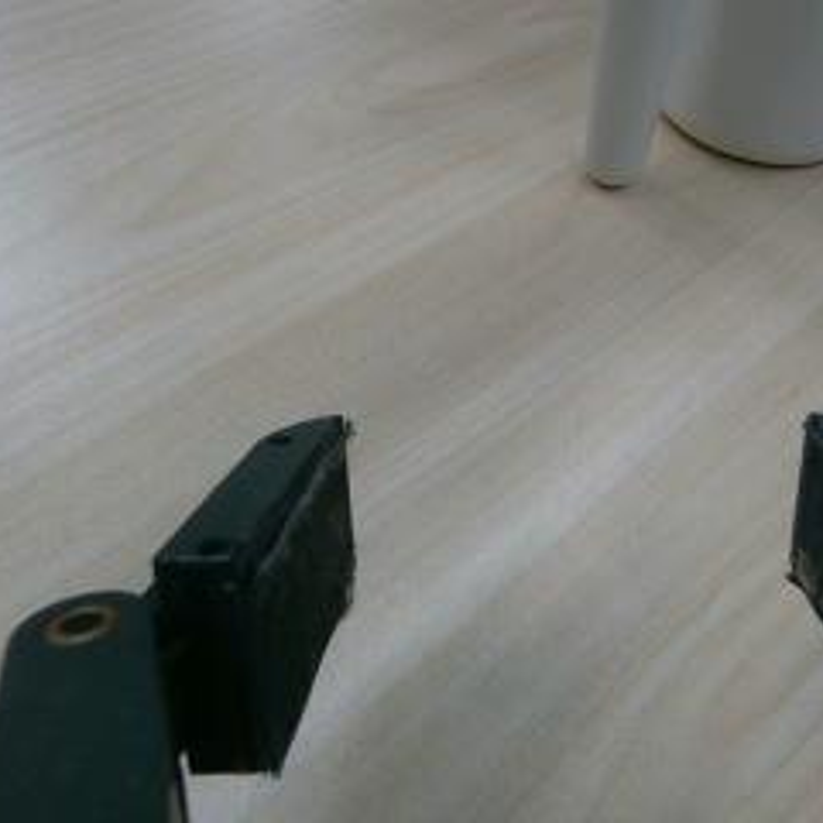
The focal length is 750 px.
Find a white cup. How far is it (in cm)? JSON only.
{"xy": [766, 73], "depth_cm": 19.8}
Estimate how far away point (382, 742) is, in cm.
12.3
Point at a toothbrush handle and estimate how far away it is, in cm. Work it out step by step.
Location: (625, 111)
Endpoints: (593, 86), (661, 96)
Span in the image = √((661 − 593)² + (96 − 86)²) = 69 px
Real span ≈ 1.8 cm
Distance from the camera = focal length × real span / span in the image = 750 × 1.8 / 69 = 19.6 cm
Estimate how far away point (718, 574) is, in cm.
14.6
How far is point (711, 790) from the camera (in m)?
0.123
